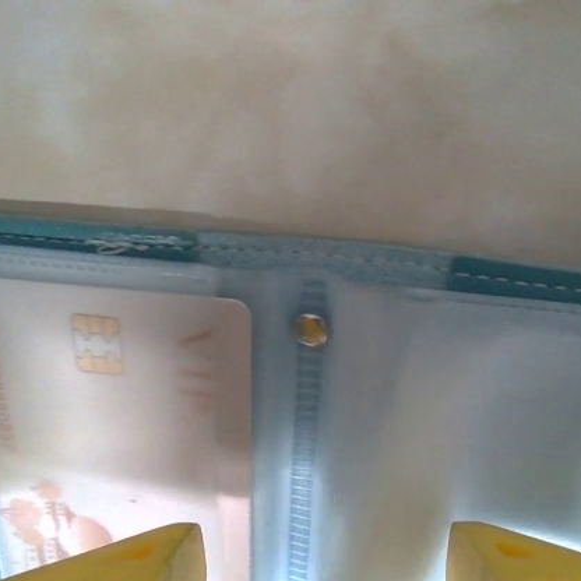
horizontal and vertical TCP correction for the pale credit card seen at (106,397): 4.3 cm left; 1.6 cm up
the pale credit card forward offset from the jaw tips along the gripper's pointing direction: 2.3 cm
